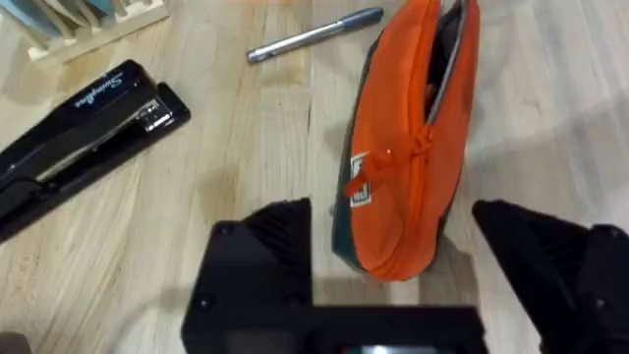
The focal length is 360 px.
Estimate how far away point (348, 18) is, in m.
0.34
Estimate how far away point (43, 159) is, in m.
0.25
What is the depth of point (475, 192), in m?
0.30
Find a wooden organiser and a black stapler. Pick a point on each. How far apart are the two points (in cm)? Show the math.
Wooden organiser: pixel (93, 22), depth: about 32.0 cm
Black stapler: pixel (80, 129), depth: about 25.0 cm
Offset across the image: about 11.1 cm
Depth offset = 32.0 - 25.0 = 7.0 cm
Total distance = sqrt(offset across the image^2 + depth offset^2) = sqrt(11.1^2 + 7.0^2) = 13.1 cm
